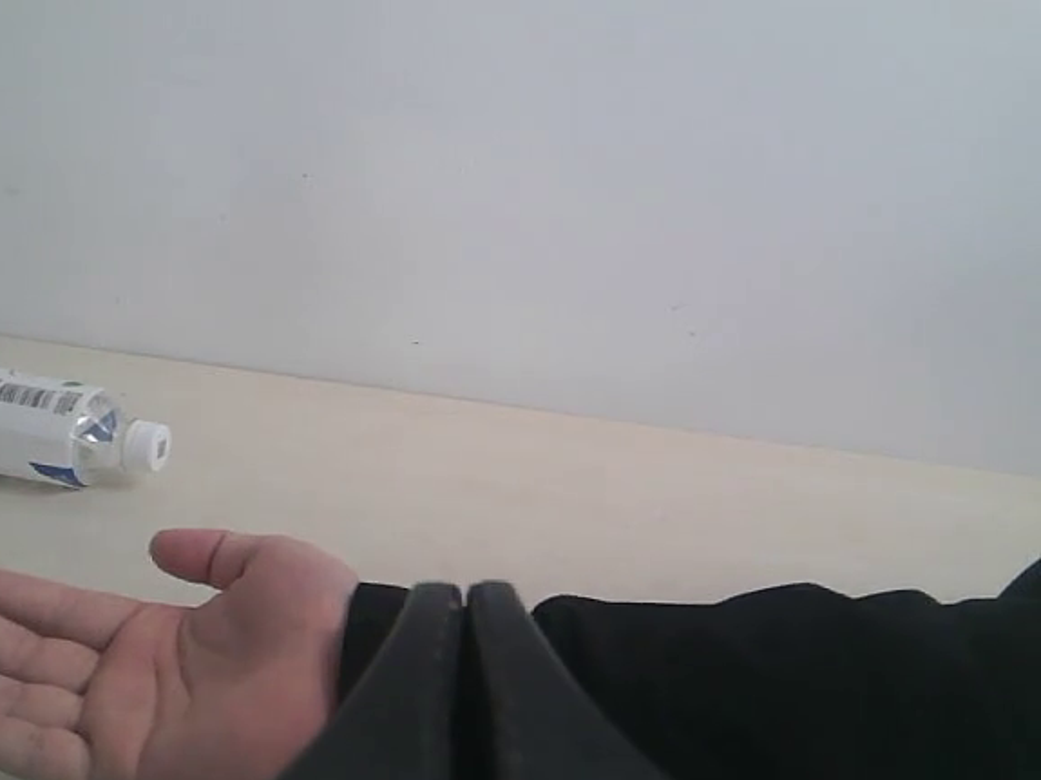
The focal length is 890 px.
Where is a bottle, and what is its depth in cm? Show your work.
Location: (9, 424)
Edge pixels: (13, 477), (31, 376)
Size in the image = sqrt((31 - 13)^2 + (477 - 376)^2) = 103 px
Physical size: about 6.1 cm
Distance = focal length * physical size / size in the image = 890 * 6.1 / 103 = 52.7 cm
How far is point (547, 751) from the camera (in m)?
0.077
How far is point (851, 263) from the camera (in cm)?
63.9
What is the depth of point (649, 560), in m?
0.538
